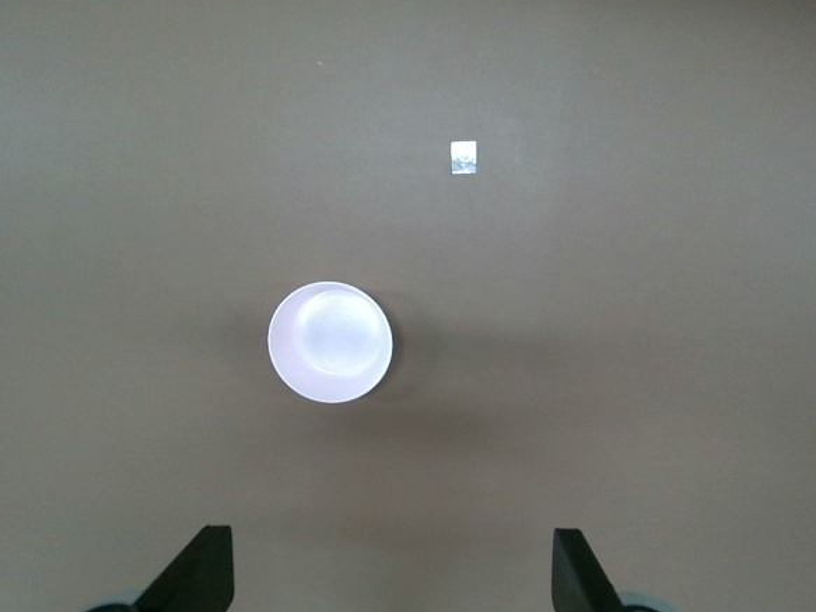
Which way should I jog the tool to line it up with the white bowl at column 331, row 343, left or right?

left

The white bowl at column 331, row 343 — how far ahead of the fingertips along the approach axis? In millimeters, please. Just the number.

410

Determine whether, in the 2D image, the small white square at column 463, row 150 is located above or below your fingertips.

above

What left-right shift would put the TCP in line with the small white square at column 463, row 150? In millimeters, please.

43 to the right

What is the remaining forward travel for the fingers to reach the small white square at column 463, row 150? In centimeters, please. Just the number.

38.6

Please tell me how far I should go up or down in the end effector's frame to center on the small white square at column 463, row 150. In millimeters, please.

207 up

